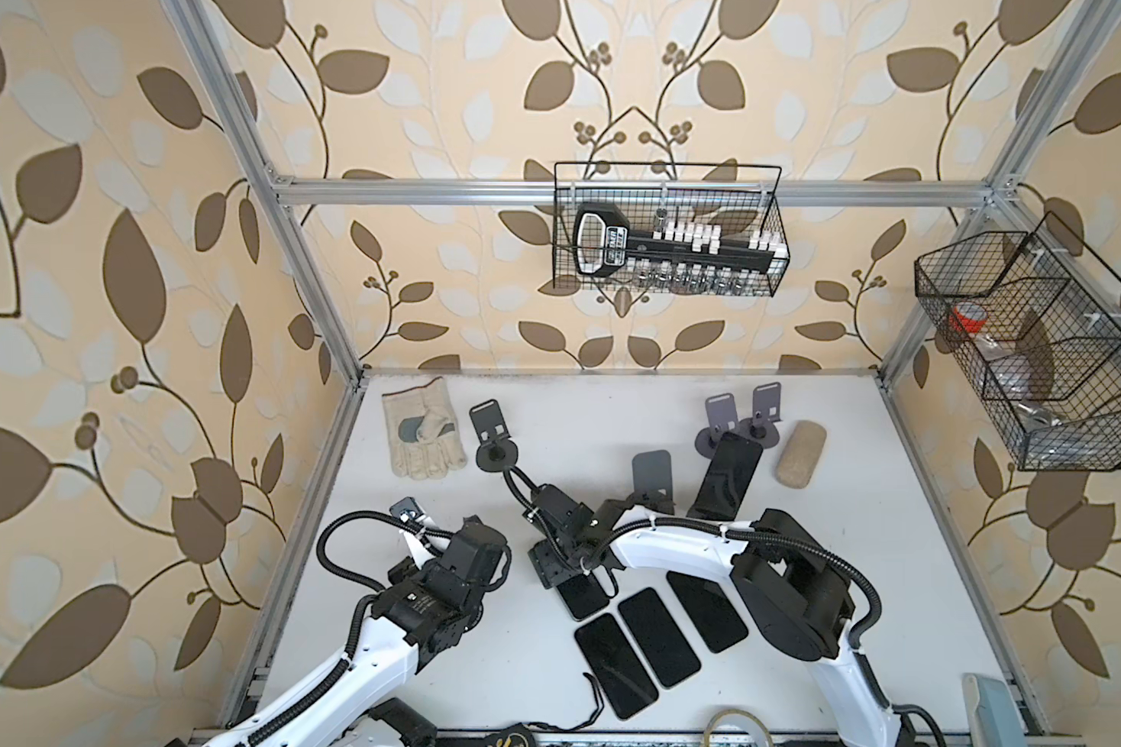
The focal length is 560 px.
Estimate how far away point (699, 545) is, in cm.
58.6
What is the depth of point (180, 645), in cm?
76.3
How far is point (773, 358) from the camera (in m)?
1.234
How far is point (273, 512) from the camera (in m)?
0.985
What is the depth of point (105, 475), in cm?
63.9
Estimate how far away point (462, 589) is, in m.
0.623
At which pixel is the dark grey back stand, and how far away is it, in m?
(497, 451), 1.097 m
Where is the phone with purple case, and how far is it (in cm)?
(616, 667), 104.8 cm
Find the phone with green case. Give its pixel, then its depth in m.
(645, 614), 0.889 m
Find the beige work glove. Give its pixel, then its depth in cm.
(421, 422), 112.7 cm
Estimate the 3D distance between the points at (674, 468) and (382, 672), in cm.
56.6
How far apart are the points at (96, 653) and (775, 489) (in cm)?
100.2
